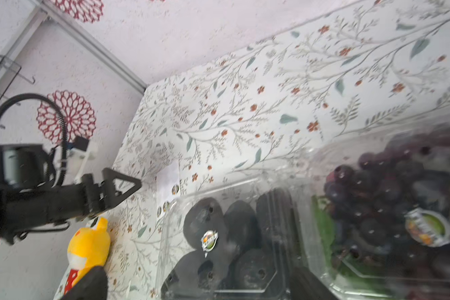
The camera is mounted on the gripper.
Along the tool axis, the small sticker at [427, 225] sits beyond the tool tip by 6.1 cm.
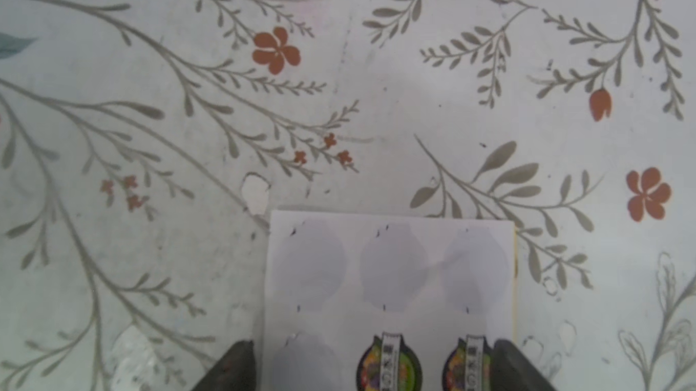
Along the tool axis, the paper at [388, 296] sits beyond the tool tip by 0.8 cm.
